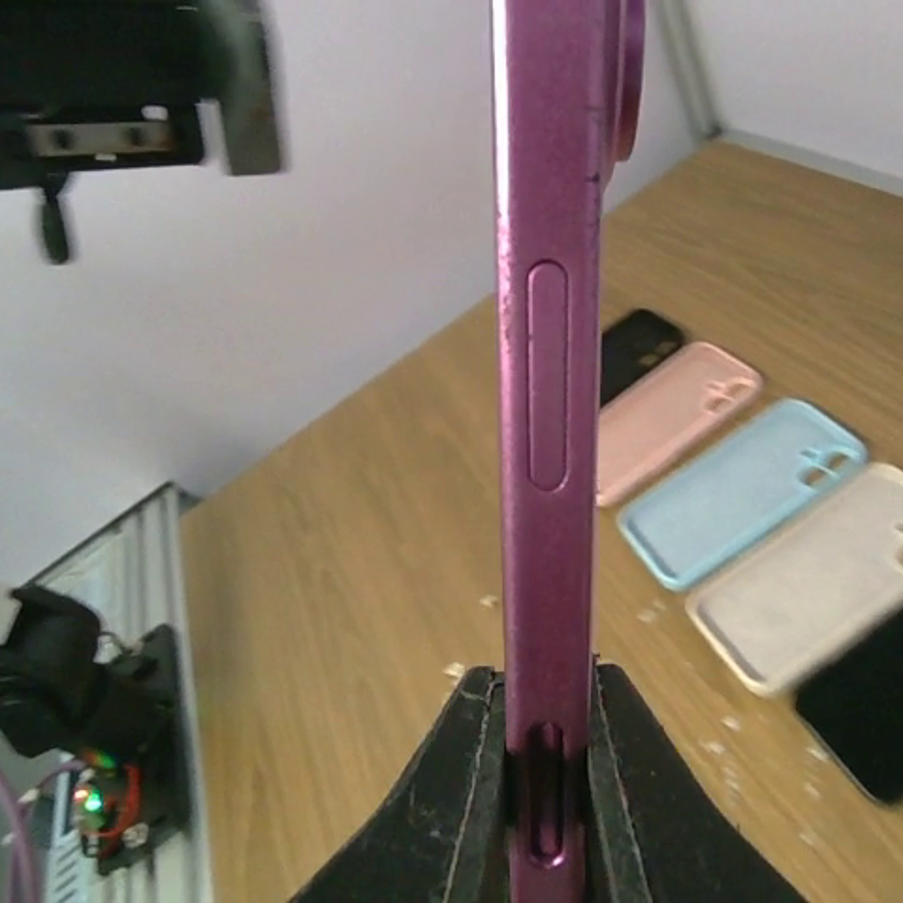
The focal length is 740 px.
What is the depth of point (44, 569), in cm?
79.6
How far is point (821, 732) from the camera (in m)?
0.360
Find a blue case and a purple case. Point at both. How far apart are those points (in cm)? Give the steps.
Blue case: at (717, 506), depth ≈ 47.5 cm
Purple case: at (567, 55), depth ≈ 4.8 cm
Gap across the image ≈ 12.6 cm
Depth gap = 47.5 - 4.8 = 42.7 cm
Distance = √(gap across the image² + depth gap²) = √(12.6² + 42.7²) = 44.5 cm
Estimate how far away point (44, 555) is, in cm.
78.8
